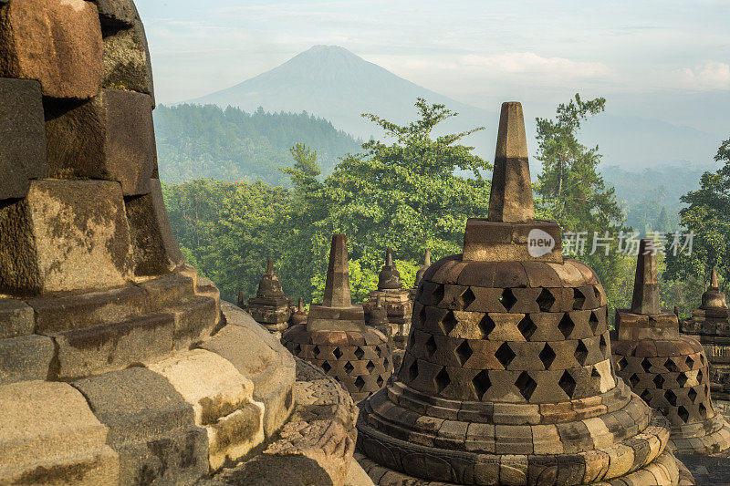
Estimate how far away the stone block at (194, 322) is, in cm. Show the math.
Edges: (194, 296), (194, 344)
Real size: about 21.9 cm
Size in the image = 344 - 296 = 48 px
Focal length: about 720 px
Distance = focal length * real size / size in the image = 720 * 21.9 / 48 = 328.5 cm
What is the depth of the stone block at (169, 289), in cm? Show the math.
Edges: (147, 296), (192, 283)
Real size: about 21.3 cm
Size in the image = sqrt((192 - 147)^2 + (296 - 283)^2) = 47 px
Distance = focal length * real size / size in the image = 720 * 21.3 / 47 = 326.3 cm
